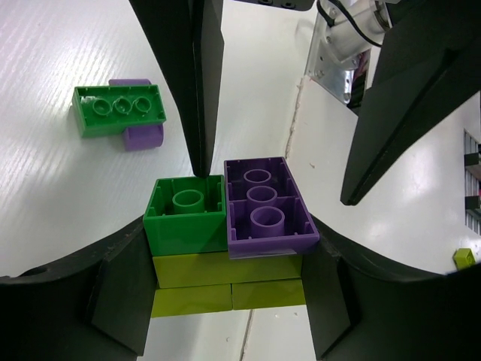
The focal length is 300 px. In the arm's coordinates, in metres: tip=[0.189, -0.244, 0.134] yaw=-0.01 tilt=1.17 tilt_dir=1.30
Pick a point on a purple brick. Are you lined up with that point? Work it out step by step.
Purple brick: pixel (264, 203)
Spot straight below the gripper: (230, 217)
Error right in the image ≈ -0.001 m
Error up in the image ≈ 0.003 m
Image right, in the arm's axes = (cos(yaw), sin(yaw)) = (cos(-0.01), sin(-0.01)) = (1.000, -0.010)
Image up, in the arm's axes = (-sin(yaw), cos(yaw)) = (0.010, 1.000)
Move = error right × image right + error up × image up = -0.001 × (1.000, -0.010) + 0.003 × (0.010, 1.000) = (-0.001, 0.003) m
Goal = tip + move = (0.189, -0.244) + (-0.001, 0.003) = (0.188, -0.241) m
Distance to move = √((-0.001)² + 0.003²) = 0.003 m
Lined up (within 0.02 m)? 0.003 < 0.02, so yes
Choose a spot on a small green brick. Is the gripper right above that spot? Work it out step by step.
Small green brick: pixel (185, 213)
Spot straight below the gripper: (230, 217)
Error right in the image ≈ -0.028 m
Error up in the image ≈ -0.001 m
Image right, in the arm's axes = (cos(yaw), sin(yaw)) = (cos(-0.01), sin(-0.01)) = (1.000, -0.010)
Image up, in the arm's axes = (-sin(yaw), cos(yaw)) = (0.010, 1.000)
Move = error right × image right + error up × image up = -0.028 × (1.000, -0.010) + (-0.001) × (0.010, 1.000) = (-0.028, -0.001) m
Goal = tip + move = (0.189, -0.244) + (-0.028, -0.001) = (0.161, -0.245) m
Distance to move = √((-0.028)² + (-0.001)²) = 0.028 m
Lined up (within 0.02 m)? 0.028 ≥ 0.02, so no
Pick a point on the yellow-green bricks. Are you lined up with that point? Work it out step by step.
Yellow-green bricks: pixel (225, 272)
Spot straight below the gripper: (230, 217)
Error right in the image ≈ -0.009 m
Error up in the image ≈ -0.026 m
Image right, in the arm's axes = (cos(yaw), sin(yaw)) = (cos(-0.01), sin(-0.01)) = (1.000, -0.010)
Image up, in the arm's axes = (-sin(yaw), cos(yaw)) = (0.010, 1.000)
Move = error right × image right + error up × image up = -0.009 × (1.000, -0.010) + (-0.026) × (0.010, 1.000) = (-0.009, -0.026) m
Goal = tip + move = (0.189, -0.244) + (-0.009, -0.026) = (0.180, -0.270) m
Distance to move = √((-0.009)² + (-0.026)²) = 0.028 m
Lined up (within 0.02 m)? 0.028 ≥ 0.02, so no
